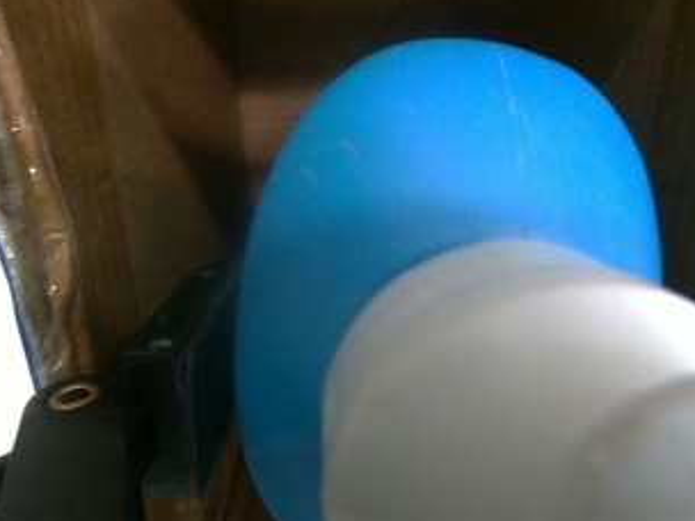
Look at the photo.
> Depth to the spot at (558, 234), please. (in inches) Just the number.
2.6
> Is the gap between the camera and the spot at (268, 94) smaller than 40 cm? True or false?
True.
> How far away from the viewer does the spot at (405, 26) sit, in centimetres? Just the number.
20.2
